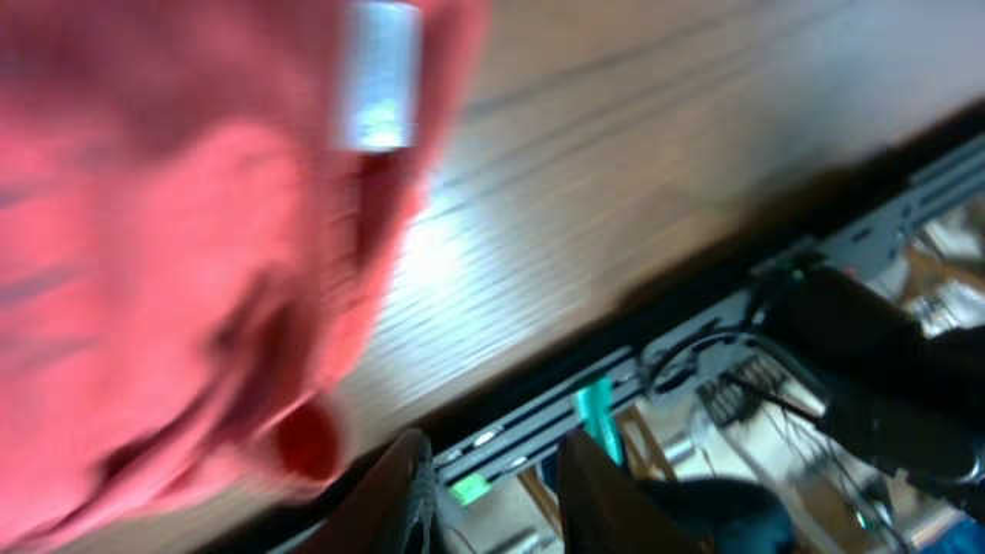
Input: How far forward of the tool tip is the red cloth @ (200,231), along the tool axis?
Output: 4.7cm
Input: Relative to the gripper's current aim, how far over and up or down is the red cloth?
Output: left by 7.4cm; up by 2.7cm
